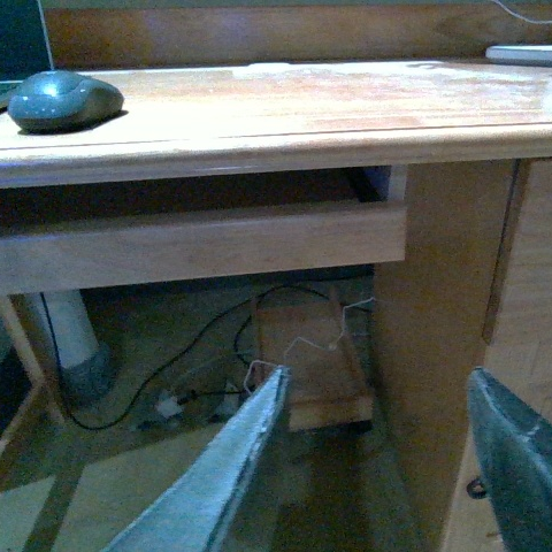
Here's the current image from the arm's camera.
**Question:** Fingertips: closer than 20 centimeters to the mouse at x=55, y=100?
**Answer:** no

